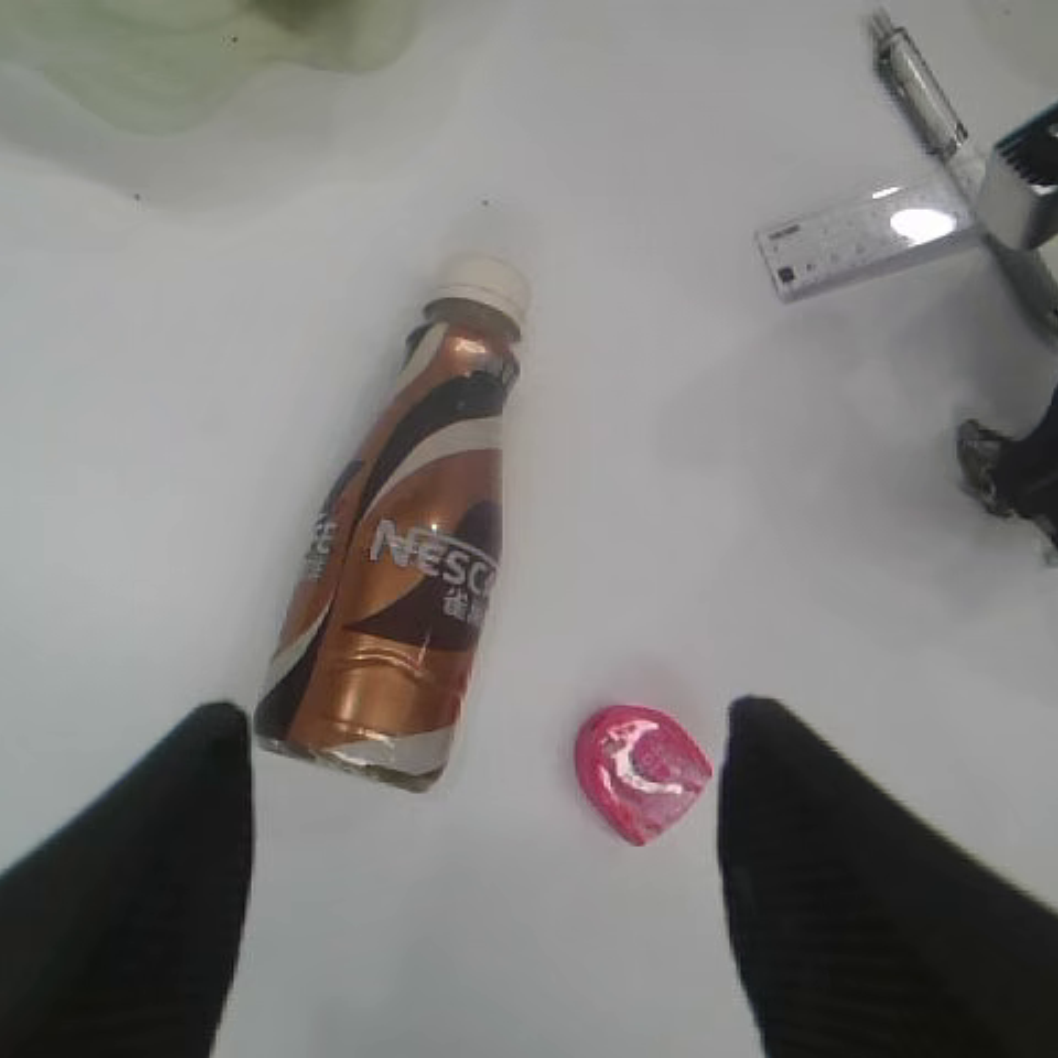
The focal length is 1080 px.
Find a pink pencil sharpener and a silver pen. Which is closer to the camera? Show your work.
Pink pencil sharpener: pixel (644, 774), depth: about 34.6 cm
Silver pen: pixel (922, 91), depth: about 41.3 cm
Compare the depths: 34.6 < 41.3
Closer: pink pencil sharpener
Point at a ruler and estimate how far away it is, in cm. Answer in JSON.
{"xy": [865, 228], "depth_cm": 40.6}
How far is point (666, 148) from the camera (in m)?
0.402
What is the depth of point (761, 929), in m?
0.105
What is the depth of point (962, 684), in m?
0.386
